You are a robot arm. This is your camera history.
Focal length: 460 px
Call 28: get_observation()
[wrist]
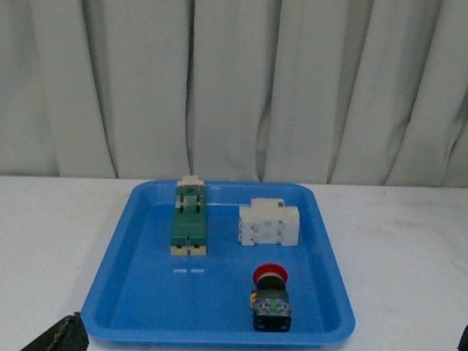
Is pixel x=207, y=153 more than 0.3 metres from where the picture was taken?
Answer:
Yes
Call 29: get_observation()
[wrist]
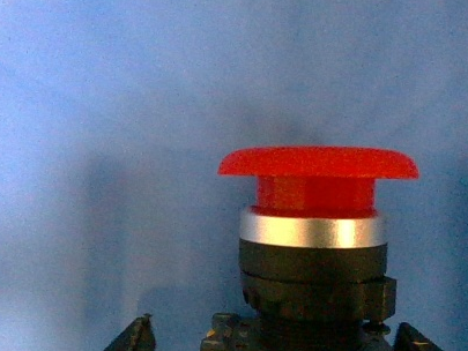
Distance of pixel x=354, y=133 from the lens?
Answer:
0.116 metres
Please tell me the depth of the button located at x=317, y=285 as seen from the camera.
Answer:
0.079 metres
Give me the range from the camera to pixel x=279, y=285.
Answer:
0.081 metres
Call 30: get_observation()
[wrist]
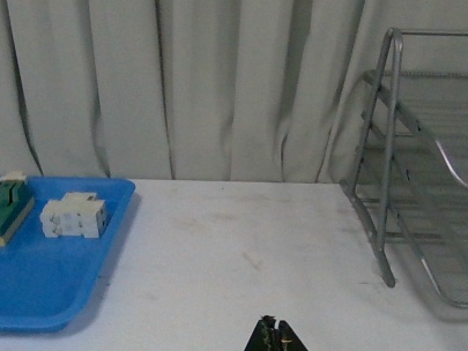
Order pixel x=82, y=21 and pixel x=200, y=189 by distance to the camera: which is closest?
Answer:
Pixel x=82, y=21
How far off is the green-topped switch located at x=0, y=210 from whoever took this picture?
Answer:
0.609 metres
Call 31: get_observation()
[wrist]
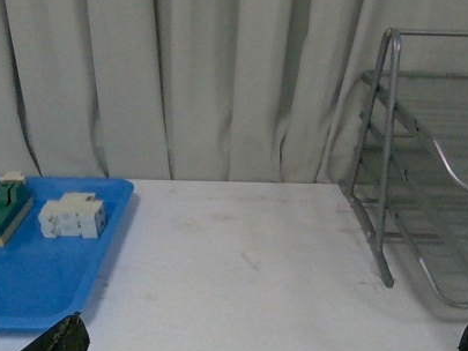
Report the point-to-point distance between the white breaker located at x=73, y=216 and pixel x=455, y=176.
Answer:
0.448 metres
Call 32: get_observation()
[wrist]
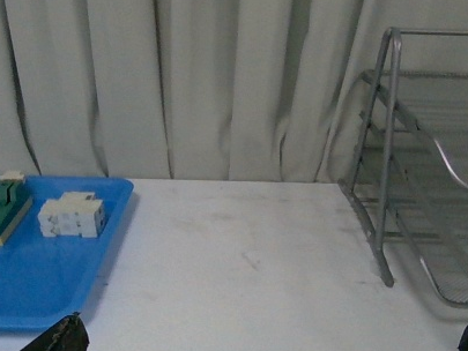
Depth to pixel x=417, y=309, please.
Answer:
0.498 metres
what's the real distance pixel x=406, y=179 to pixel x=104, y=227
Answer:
0.392 metres
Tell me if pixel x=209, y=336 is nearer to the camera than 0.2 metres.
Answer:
No
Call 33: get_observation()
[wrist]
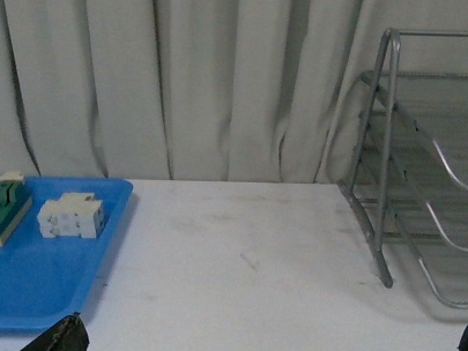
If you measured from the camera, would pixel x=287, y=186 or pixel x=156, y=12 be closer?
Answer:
Pixel x=156, y=12
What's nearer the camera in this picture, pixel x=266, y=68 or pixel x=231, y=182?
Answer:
Pixel x=266, y=68
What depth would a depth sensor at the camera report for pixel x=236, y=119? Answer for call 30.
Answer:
0.706 metres
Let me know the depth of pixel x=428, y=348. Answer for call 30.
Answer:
0.446 metres
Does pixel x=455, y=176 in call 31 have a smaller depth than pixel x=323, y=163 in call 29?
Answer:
No
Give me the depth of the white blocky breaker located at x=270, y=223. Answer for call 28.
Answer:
0.585 metres
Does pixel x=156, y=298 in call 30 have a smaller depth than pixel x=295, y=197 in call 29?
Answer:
No
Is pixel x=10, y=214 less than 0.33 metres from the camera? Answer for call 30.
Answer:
No
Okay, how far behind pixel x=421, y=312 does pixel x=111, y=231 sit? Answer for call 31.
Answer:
0.091 metres
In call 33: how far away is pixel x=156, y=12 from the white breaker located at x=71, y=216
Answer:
0.300 metres
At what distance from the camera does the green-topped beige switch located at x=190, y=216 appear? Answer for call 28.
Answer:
0.598 metres
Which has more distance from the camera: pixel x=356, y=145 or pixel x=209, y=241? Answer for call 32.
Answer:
Pixel x=356, y=145
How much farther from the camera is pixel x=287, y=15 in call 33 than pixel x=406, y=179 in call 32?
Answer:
0.101 metres
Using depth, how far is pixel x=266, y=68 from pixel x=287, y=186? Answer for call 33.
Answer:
0.205 metres
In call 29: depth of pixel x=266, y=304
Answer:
0.082 metres
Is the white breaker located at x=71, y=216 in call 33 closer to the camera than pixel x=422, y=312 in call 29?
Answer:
No
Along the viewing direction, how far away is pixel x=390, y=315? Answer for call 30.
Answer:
0.487 metres
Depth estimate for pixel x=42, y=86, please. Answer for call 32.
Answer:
0.681 metres
